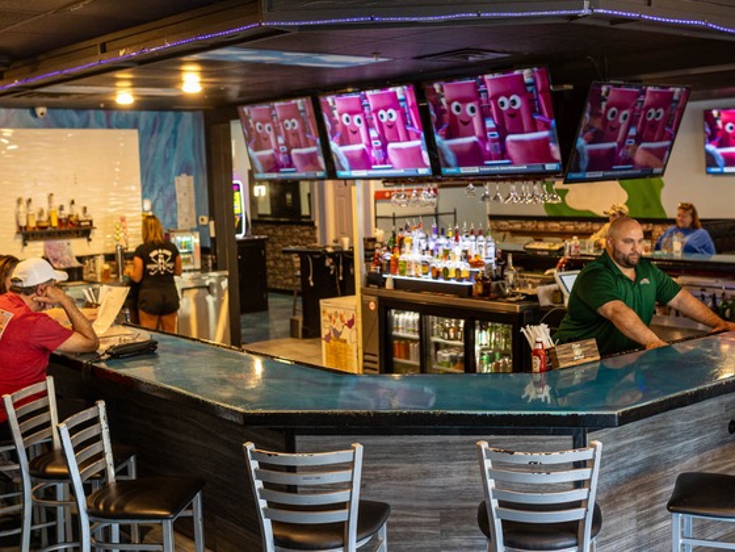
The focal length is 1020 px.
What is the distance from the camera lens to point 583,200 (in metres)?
15.3

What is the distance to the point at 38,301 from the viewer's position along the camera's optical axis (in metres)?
5.35

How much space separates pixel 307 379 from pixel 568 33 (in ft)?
8.72

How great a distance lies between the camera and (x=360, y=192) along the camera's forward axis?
966 cm

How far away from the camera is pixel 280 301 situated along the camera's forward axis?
53.3 feet

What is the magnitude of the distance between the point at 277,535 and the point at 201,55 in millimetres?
3916

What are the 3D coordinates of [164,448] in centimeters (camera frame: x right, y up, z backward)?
(-102, -87, -518)

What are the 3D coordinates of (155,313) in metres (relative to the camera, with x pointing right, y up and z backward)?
(-2.04, -0.36, -9.96)

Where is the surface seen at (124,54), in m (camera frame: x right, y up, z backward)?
(-1.36, 1.24, -5.80)

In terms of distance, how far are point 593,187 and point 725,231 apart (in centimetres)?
244

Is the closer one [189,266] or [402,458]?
[402,458]

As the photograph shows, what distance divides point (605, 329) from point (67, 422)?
9.66 feet

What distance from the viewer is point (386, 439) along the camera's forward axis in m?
4.06

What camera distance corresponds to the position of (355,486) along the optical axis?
11.4 ft

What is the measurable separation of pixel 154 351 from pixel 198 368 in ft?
1.95

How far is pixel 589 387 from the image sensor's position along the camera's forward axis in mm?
4182

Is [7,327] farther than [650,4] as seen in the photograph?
Yes

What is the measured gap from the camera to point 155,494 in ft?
13.3

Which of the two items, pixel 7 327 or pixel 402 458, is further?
pixel 7 327

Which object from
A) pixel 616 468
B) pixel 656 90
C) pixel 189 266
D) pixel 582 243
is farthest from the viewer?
pixel 189 266

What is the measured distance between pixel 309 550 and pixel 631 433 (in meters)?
1.44

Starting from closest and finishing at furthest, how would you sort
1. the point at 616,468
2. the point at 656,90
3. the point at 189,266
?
the point at 616,468 → the point at 656,90 → the point at 189,266

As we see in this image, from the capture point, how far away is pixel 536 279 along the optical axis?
27.0ft
